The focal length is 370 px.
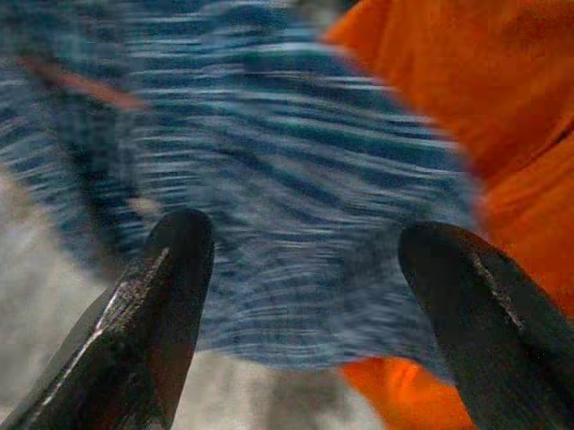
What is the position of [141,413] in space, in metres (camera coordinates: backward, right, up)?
(-0.063, -0.026, -0.034)

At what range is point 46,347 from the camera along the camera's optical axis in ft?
2.433

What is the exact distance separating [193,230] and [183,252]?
0.034ft

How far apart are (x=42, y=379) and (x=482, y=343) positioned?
7.4 centimetres

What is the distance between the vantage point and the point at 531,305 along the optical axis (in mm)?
62

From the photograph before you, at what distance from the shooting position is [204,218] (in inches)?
3.69

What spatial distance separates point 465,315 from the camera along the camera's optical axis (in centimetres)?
7.2

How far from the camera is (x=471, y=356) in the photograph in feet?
0.227

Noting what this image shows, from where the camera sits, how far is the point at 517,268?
7.1 centimetres

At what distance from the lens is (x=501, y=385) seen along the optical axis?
0.062 metres

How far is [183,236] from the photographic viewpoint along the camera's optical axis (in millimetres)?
80

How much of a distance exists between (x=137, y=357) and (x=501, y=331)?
6.1 centimetres

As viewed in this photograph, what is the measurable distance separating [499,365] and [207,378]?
2.372ft

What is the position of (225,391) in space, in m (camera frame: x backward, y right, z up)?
(-0.686, -0.122, -0.332)

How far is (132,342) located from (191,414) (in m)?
0.709

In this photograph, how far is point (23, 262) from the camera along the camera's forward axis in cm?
85.3

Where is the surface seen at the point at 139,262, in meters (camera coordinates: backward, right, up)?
(-0.070, -0.029, -0.009)
